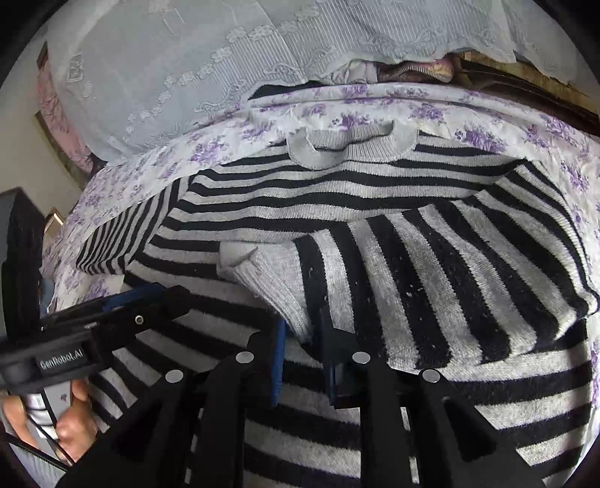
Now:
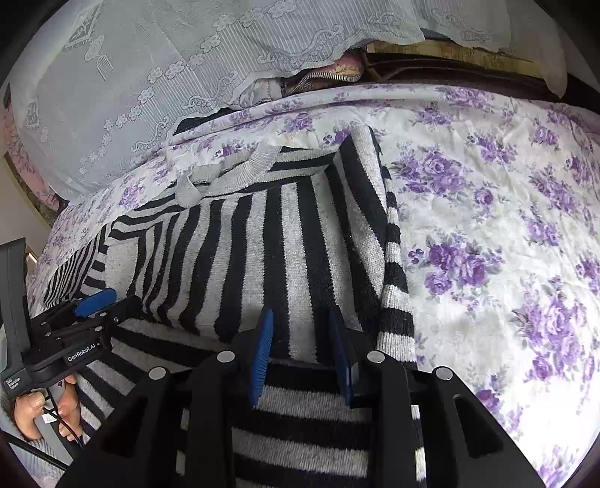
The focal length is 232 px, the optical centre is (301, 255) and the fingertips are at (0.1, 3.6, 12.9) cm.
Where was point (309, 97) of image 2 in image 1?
[433, 90]
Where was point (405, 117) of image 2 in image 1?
[518, 133]
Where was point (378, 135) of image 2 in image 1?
[502, 144]
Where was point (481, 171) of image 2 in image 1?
[570, 194]
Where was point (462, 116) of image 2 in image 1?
[554, 143]
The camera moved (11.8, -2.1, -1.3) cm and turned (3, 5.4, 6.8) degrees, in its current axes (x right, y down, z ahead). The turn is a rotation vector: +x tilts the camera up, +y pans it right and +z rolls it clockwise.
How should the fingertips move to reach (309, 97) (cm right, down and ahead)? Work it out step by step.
Match in image 1: (433, 90)
Lens distortion: too large to triangulate
Depth ≈ 24.9 cm
Right of the camera ≈ 1.0 cm
Down from the camera ≈ -20.5 cm
From the fingertips = (right, down, depth) - fingertips = (1.0, -20.5, 24.9) - (0.1, 3.6, 12.9) = (0.9, -24.1, 12.0) cm
Is that point where the fingertips would close? no
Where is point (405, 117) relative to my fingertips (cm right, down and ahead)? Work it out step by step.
Match in image 1: (518, 133)
Lens distortion: too large to triangulate
Depth ≈ 20.0 cm
Right of the camera ≈ 11.3 cm
Down from the camera ≈ -14.9 cm
From the fingertips = (right, down, depth) - fingertips = (11.3, -14.9, 20.0) - (0.1, 3.6, 12.9) = (11.2, -18.5, 7.1) cm
Is that point where the fingertips would close? no
